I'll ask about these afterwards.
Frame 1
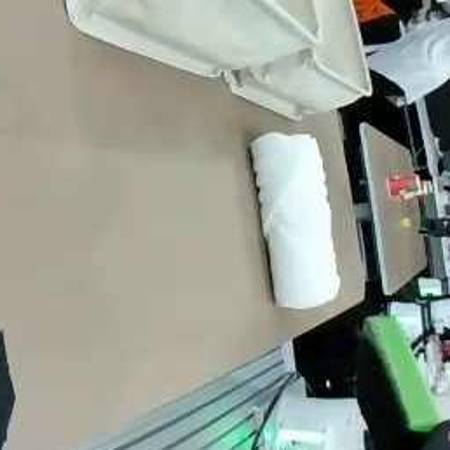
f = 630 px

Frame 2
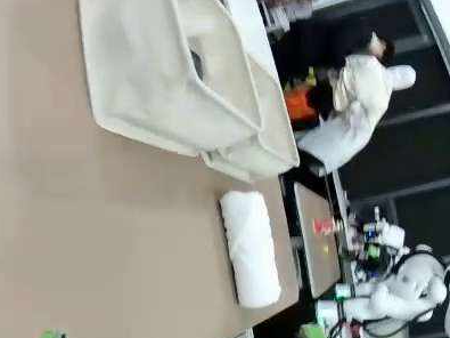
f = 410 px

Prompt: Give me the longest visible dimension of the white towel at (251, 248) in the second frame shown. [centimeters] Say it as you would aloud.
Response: Twenty-one centimetres

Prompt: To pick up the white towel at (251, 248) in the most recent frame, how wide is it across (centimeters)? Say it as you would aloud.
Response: Nine centimetres

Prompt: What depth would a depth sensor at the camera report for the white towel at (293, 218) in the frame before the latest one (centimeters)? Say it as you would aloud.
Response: Seventy-three centimetres

